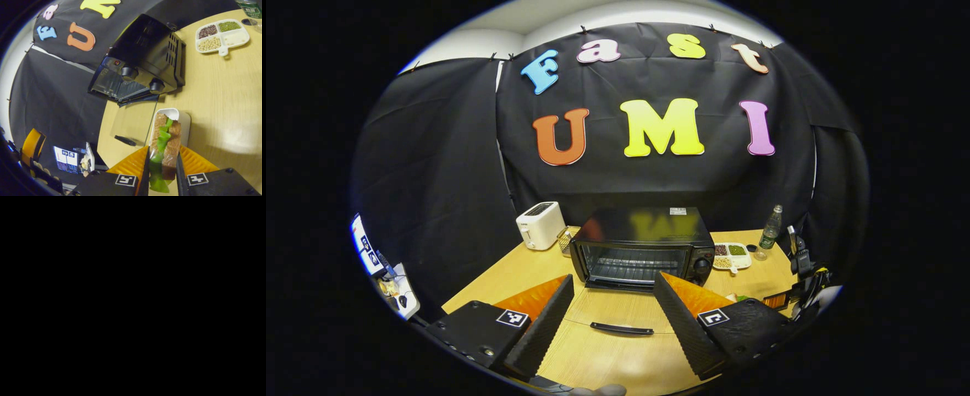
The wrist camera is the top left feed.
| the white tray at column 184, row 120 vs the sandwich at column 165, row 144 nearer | the sandwich |
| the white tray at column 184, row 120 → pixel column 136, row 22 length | 28.1 centimeters |
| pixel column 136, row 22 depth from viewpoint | 22.2 centimeters |
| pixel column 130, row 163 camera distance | 9.4 centimeters |
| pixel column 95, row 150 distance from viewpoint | 132.3 centimeters |
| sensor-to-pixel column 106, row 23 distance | 54.7 centimeters |
